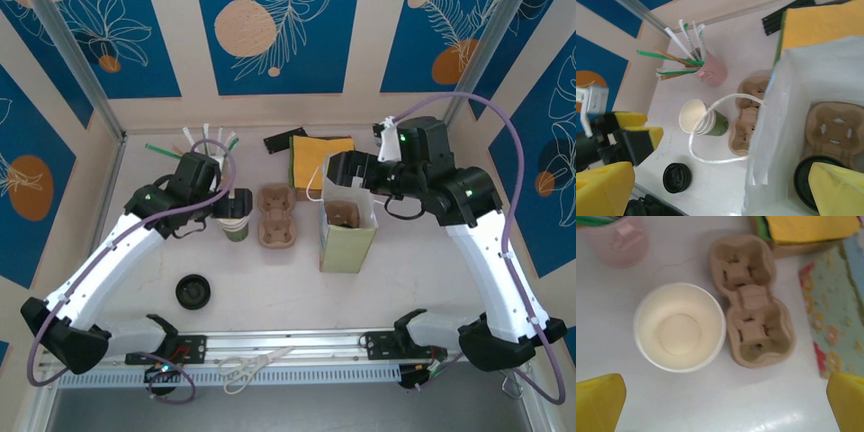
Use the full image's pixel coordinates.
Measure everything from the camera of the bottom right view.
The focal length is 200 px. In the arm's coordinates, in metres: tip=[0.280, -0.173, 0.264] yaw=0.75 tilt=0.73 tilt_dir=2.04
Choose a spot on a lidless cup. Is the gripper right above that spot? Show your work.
Lidless cup: pixel (680, 327)
Spot straight below the gripper: (700, 372)
Gap right in the image ≈ -0.018 m
Gap up in the image ≈ 0.058 m
Image right, in the arm's axes = (cos(yaw), sin(yaw)) = (cos(0.75), sin(0.75)) = (0.732, 0.682)
Image up, in the arm's axes = (-sin(yaw), cos(yaw)) = (-0.682, 0.732)
Move = gap right × image right + gap up × image up = -0.018 × (0.732, 0.682) + 0.058 × (-0.682, 0.732) = (-0.053, 0.030) m
Goal = tip + move = (0.280, -0.173) + (-0.053, 0.030) = (0.227, -0.143) m
Distance to move = √((-0.053)² + 0.030²) = 0.061 m
Lined up (within 0.02 m)? 0.061 ≥ 0.02, so no
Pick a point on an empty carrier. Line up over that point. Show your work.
Empty carrier: pixel (750, 320)
Spot straight below the gripper: (700, 372)
Gap right in the image ≈ 0.100 m
Gap up in the image ≈ 0.076 m
Image right, in the arm's axes = (cos(yaw), sin(yaw)) = (cos(0.75), sin(0.75)) = (0.732, 0.682)
Image up, in the arm's axes = (-sin(yaw), cos(yaw)) = (-0.682, 0.732)
Move = gap right × image right + gap up × image up = 0.100 × (0.732, 0.682) + 0.076 × (-0.682, 0.732) = (0.021, 0.124) m
Goal = tip + move = (0.280, -0.173) + (0.021, 0.124) = (0.301, -0.049) m
Distance to move = √(0.021² + 0.124²) = 0.126 m
Lined up before moving (within 0.02 m)? 0.126 ≥ 0.02, so no
